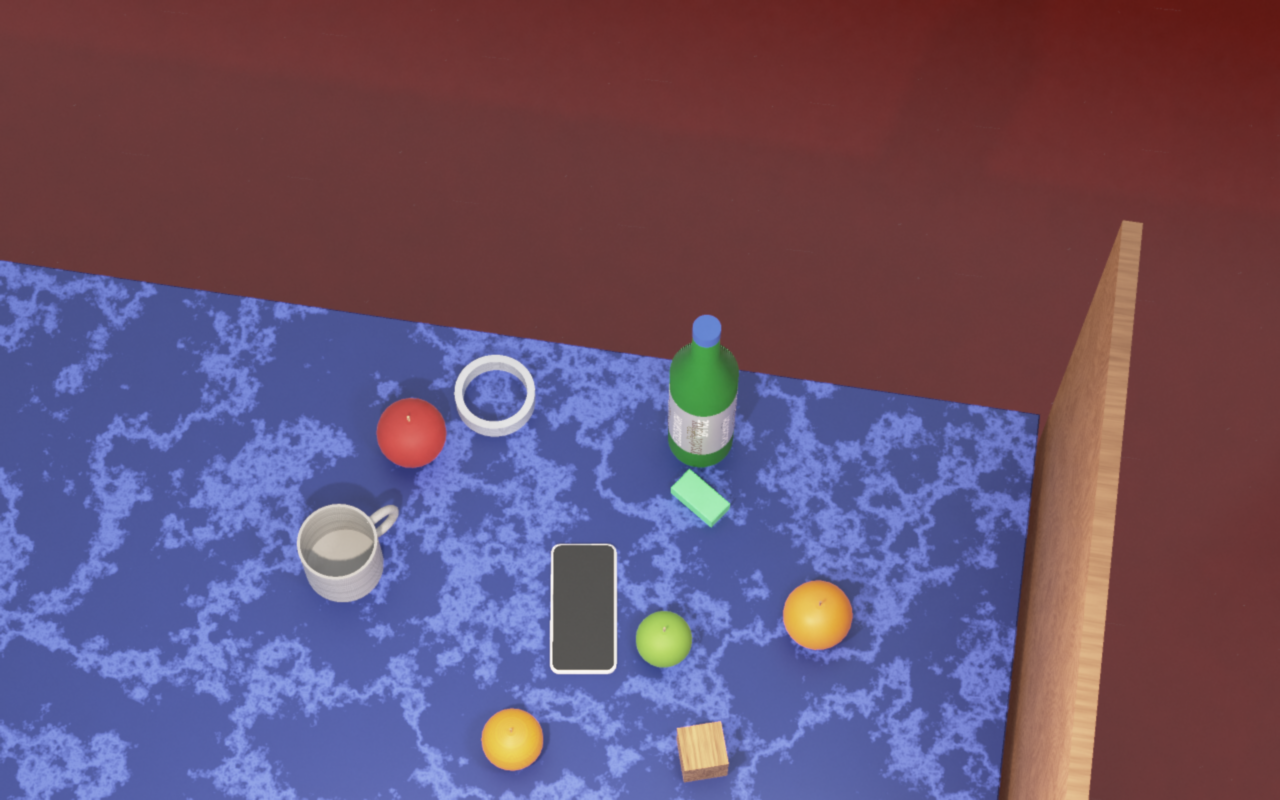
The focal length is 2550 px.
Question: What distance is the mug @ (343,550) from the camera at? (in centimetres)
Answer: 290 centimetres, roughly.

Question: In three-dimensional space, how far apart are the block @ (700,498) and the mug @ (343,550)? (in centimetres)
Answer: Close to 41 centimetres.

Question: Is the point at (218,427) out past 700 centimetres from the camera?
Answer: no

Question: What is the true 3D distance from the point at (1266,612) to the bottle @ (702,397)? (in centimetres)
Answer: I get 128 centimetres.

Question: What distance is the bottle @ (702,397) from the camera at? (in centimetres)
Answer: I'd say 277 centimetres.

